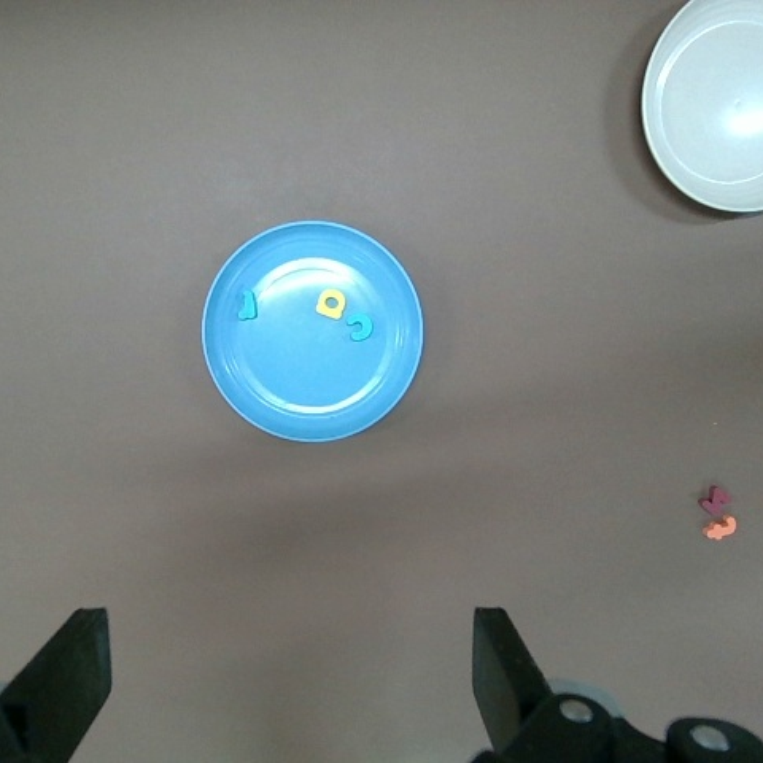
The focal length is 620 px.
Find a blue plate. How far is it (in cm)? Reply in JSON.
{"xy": [312, 329], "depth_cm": 57.1}
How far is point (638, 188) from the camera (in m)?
0.567
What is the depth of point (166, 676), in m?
0.623
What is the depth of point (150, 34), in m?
0.533
